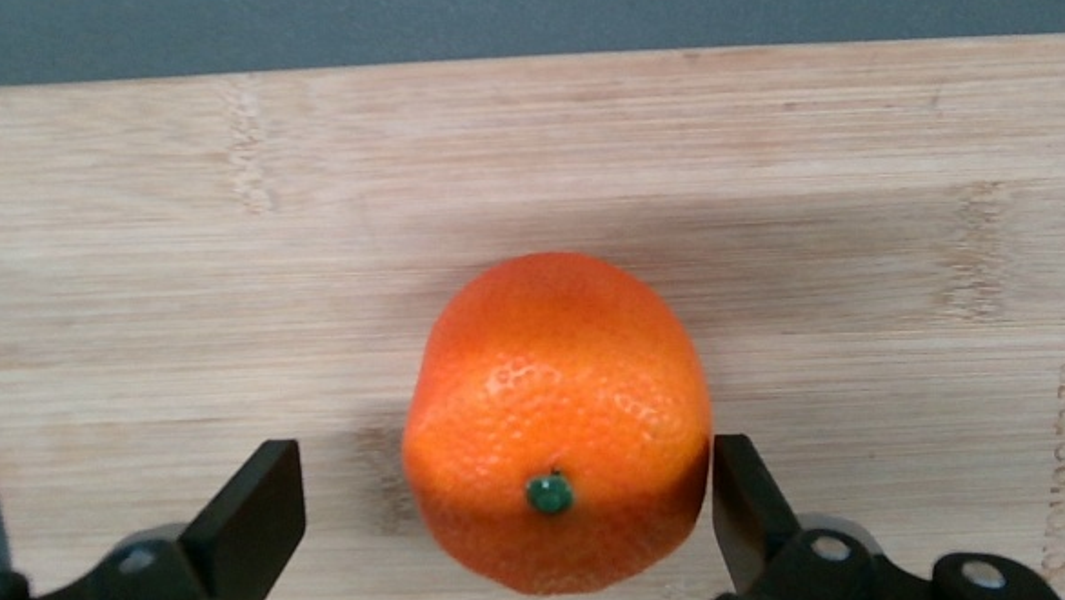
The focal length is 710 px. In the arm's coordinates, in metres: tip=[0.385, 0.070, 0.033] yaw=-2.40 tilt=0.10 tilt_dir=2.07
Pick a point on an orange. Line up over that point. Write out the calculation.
Orange: pixel (557, 419)
Spot straight below the gripper: (510, 483)
Gap right in the image ≈ 0.012 m
Gap up in the image ≈ 0.031 m
Image right, in the arm's axes = (cos(yaw), sin(yaw)) = (cos(-2.40), sin(-2.40)) = (-0.737, -0.675)
Image up, in the arm's axes = (-sin(yaw), cos(yaw)) = (0.675, -0.737)
Move = gap right × image right + gap up × image up = 0.012 × (-0.737, -0.675) + 0.031 × (0.675, -0.737) = (0.012, -0.031) m
New position = tip + move = (0.385, 0.070) + (0.012, -0.031) = (0.397, 0.039) m
Length of the move = √(0.012² + (-0.031)²) = 0.033 m
Already lined up (within 0.02 m)? 0.033 ≥ 0.02, so no
